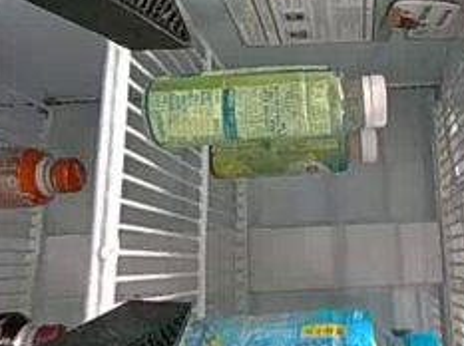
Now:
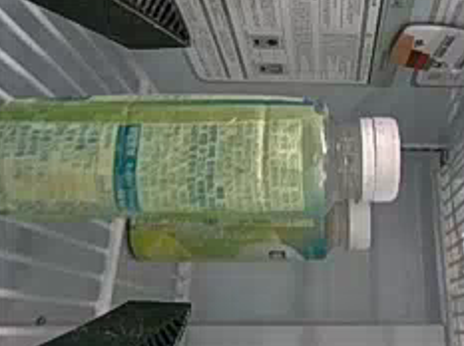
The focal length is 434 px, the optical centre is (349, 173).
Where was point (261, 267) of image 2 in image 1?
[299, 185]
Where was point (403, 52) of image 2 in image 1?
[395, 19]
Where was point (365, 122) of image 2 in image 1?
[365, 78]
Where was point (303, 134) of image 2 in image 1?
[328, 89]
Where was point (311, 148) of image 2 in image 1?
[333, 97]
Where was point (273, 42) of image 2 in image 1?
[300, 17]
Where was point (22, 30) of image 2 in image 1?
hidden
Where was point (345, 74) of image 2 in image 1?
[354, 35]
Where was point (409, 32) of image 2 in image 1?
[397, 5]
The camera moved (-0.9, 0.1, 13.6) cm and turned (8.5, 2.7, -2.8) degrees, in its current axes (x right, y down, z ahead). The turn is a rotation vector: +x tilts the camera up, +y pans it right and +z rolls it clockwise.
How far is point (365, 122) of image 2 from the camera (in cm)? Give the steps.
In image 1: (365, 78)
Lens distortion: small
Without the rotation = (365, 78) rotated by (-8.5, -2.7, 2.8) degrees = (347, 144)
Parallax in y = 144 - 122 = 22 px
Pixels from centre = 144 - 173 = -29 px
Depth = (focal length × move down - pixels from centre × move ahead) / parallax = (434 × 0.1 - (-29) × 13.6) / 22 = (43.4 - (-394.4)) / 22 = 437.8 / 22 = 19.9 cm
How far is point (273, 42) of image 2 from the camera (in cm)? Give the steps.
In image 1: (300, 17)
Lens distortion: small
Without the rotation = (300, 17) rotated by (-8.5, -2.7, 2.8) degrees = (287, 83)
Parallax in y = 83 - 42 = 41 px
Pixels from centre = 83 - 173 = -90 px
Depth = (focal length × move down - pixels from centre × move ahead) / parallax = (434 × 0.1 - (-90) × 13.6) / 41 = (43.4 - (-1224)) / 41 = 1267.4 / 41 = 30.9 cm
